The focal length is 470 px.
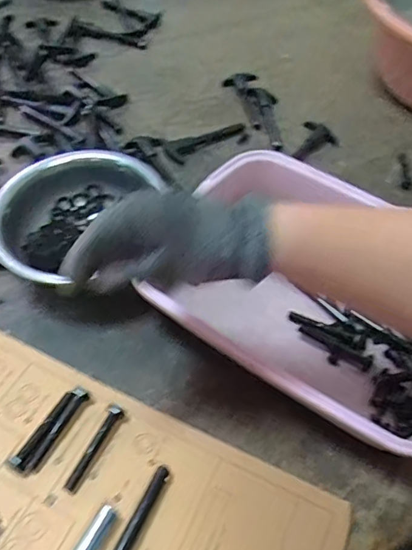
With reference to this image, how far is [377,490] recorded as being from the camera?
1.229 feet

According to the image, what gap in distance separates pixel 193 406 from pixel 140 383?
0.055m

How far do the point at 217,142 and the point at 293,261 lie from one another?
0.411m

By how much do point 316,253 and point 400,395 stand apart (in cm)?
20.4

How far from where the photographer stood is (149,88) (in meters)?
0.776

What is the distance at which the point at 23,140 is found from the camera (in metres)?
0.638

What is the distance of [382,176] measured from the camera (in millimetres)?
637

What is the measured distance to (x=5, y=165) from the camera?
0.621 meters

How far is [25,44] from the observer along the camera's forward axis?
2.872 feet

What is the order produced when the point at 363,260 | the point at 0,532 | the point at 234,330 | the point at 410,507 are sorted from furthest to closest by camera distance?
the point at 234,330 → the point at 410,507 → the point at 0,532 → the point at 363,260

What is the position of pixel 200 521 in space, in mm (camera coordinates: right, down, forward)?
(-4, 188, 347)

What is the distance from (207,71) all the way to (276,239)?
0.628 meters

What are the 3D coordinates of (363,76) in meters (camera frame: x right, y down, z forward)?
(0.254, -0.317, 0.787)

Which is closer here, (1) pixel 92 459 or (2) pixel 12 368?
(1) pixel 92 459

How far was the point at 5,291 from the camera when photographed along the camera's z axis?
0.484 meters

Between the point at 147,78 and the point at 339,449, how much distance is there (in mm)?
648

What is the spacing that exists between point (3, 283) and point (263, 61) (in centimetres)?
59.4

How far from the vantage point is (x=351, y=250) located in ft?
0.958

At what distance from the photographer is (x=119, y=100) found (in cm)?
71.9

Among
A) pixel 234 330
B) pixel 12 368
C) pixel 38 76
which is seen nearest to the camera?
pixel 12 368

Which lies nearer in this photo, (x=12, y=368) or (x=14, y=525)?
(x=14, y=525)

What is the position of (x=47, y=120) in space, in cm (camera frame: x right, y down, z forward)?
(-22.6, -21.8, 68.4)

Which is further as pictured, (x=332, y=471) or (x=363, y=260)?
(x=332, y=471)
